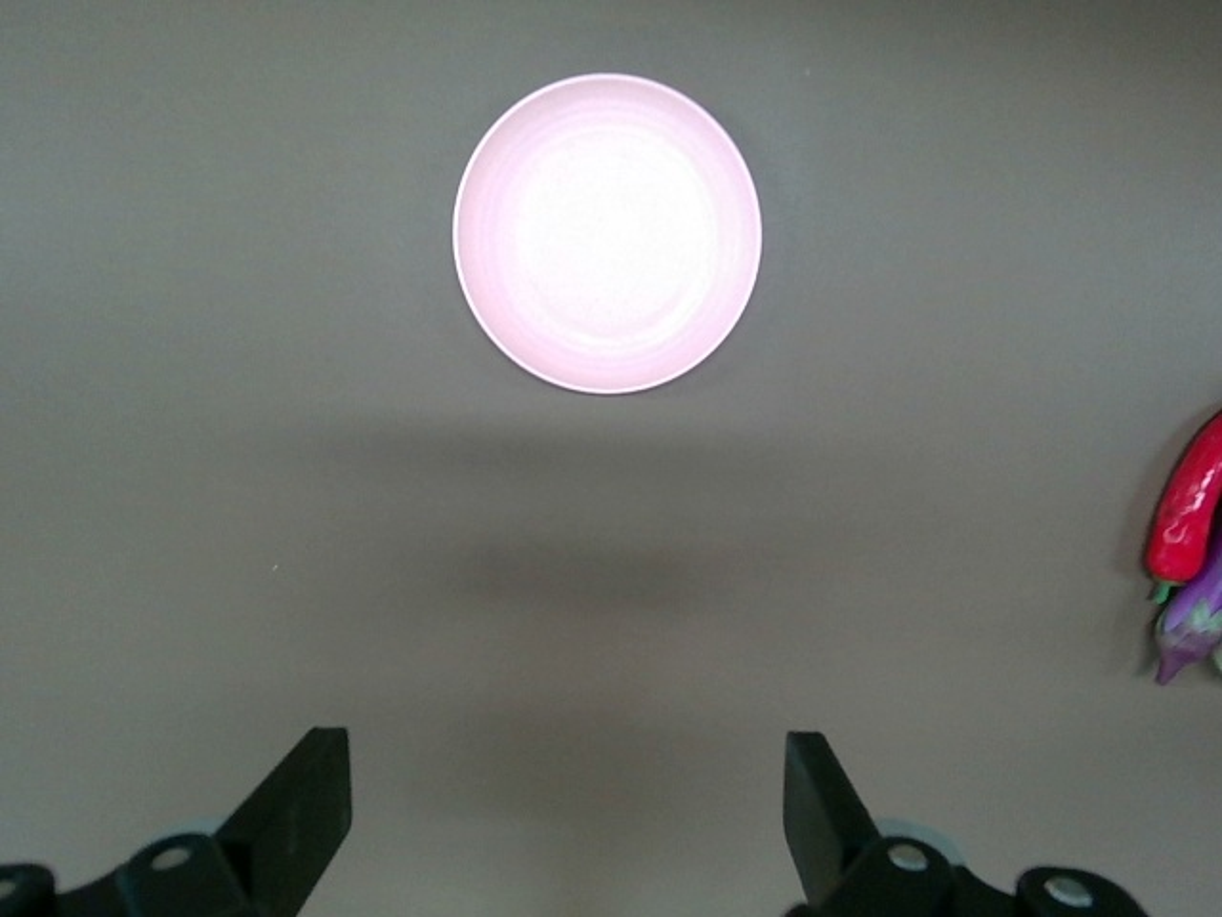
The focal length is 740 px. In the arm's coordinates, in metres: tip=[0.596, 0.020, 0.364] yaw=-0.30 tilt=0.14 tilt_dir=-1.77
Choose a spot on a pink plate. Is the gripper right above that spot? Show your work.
Pink plate: pixel (608, 209)
Spot straight below the gripper: (594, 437)
Error right in the picture ~ 0.012 m
Error up in the picture ~ 0.153 m
Picture right, in the arm's axes = (cos(yaw), sin(yaw)) = (cos(-0.30), sin(-0.30)) = (0.955, -0.296)
Picture up, in the arm's axes = (-sin(yaw), cos(yaw)) = (0.296, 0.955)
Move = error right * picture right + error up * picture up = 0.012 * (0.955, -0.296) + 0.153 * (0.296, 0.955) = (0.057, 0.143) m
Goal = tip + move = (0.596, 0.020) + (0.057, 0.143) = (0.653, 0.163) m
Length of the move = sqrt(0.057**2 + 0.143**2) = 0.154 m
Lined up (within 0.02 m)? 0.154 >= 0.02, so no
